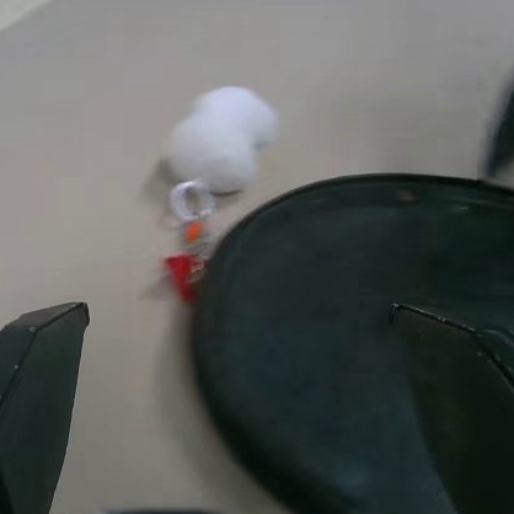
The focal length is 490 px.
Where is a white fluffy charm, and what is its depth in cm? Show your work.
Pixel: (217, 143)
Opposite edges: (200, 181), (246, 89)
Apparent span = sqrt((246 - 200)^2 + (181 - 89)^2) = 103 px
Real span: about 6.1 cm
Distance = focal length * real span / apparent span = 490 * 6.1 / 103 = 29.0 cm
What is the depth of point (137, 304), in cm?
22.1
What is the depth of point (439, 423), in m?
0.085
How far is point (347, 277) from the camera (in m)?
0.213
